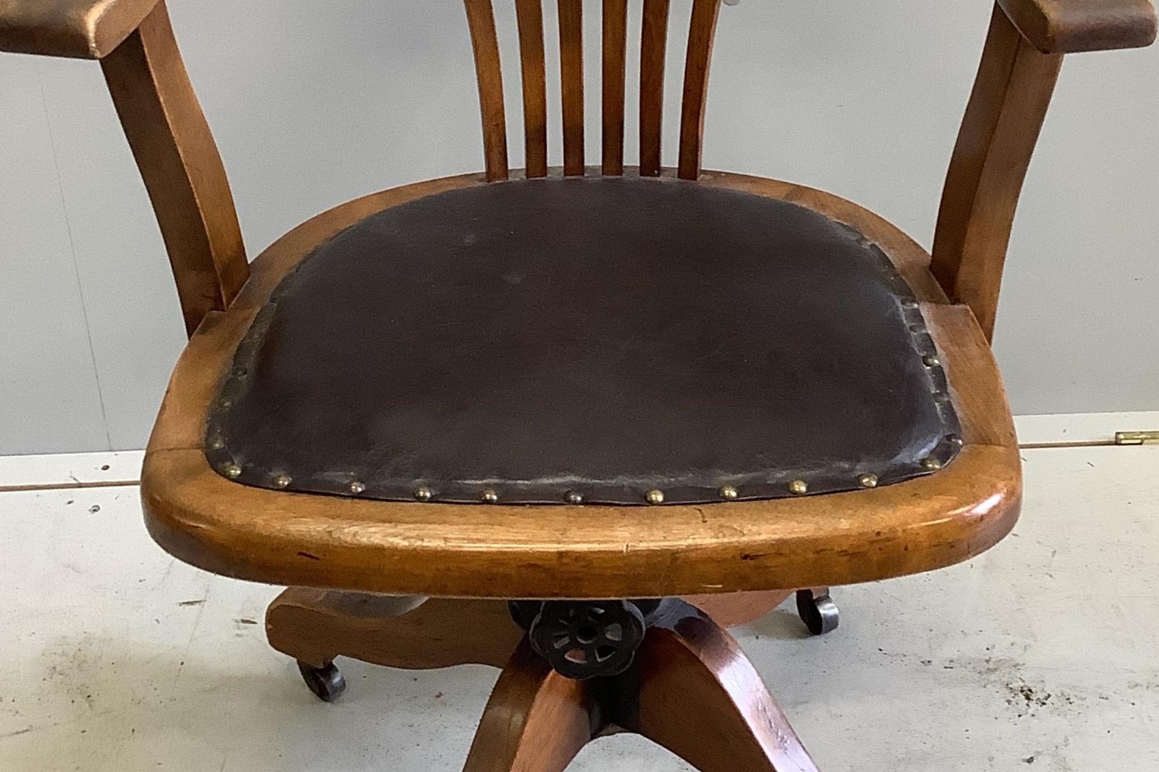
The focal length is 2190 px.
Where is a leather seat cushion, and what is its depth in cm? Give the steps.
Position in the image: (587, 355)
Edge pixels: (233, 368), (928, 348)
Size in the image = sqrt((928 - 233)**2 + (368 - 348)**2) = 695 px
Physical size ~ 35.8 cm
Depth = focal length * physical size / size in the image = 2190 * 35.8 / 695 = 112.8 cm
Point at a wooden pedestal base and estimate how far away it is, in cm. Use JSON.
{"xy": [526, 767], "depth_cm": 124.9}
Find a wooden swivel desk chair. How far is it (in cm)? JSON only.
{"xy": [590, 302], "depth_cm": 117.1}
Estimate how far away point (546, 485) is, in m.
1.050
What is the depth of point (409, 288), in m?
1.189
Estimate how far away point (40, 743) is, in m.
1.478
